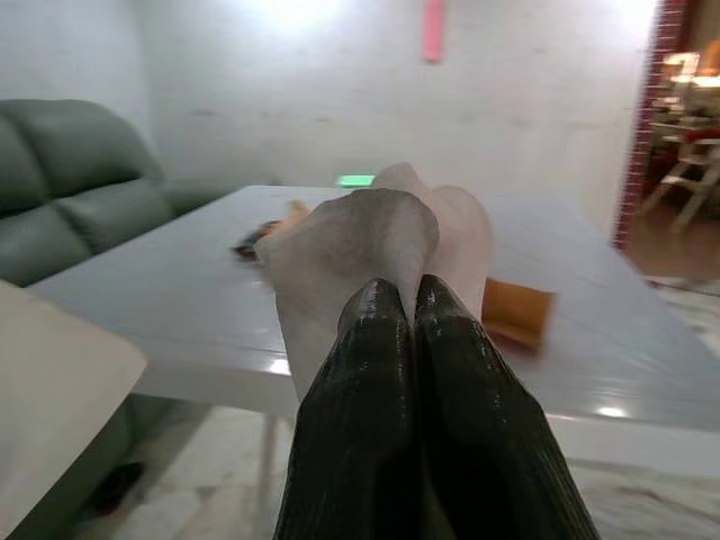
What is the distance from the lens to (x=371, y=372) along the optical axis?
63 mm

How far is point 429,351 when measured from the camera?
0.069 meters

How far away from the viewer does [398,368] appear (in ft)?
0.211

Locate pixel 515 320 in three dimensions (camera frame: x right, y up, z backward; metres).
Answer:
(0.152, -0.055, -0.439)

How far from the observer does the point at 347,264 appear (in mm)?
113

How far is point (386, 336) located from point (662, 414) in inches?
13.48

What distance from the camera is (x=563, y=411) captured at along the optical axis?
0.328 meters

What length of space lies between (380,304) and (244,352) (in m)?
0.354

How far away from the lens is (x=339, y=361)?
0.067 m

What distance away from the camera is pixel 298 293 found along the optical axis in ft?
0.407

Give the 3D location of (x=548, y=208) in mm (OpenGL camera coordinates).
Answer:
(369, 105, -884)

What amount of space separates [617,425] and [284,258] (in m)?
0.301

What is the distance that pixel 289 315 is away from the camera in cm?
12.4

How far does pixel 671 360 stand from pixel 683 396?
55 mm

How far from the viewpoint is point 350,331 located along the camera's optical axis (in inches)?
2.84

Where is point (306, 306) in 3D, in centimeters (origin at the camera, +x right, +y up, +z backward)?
(-1.4, -1.2, -12.2)
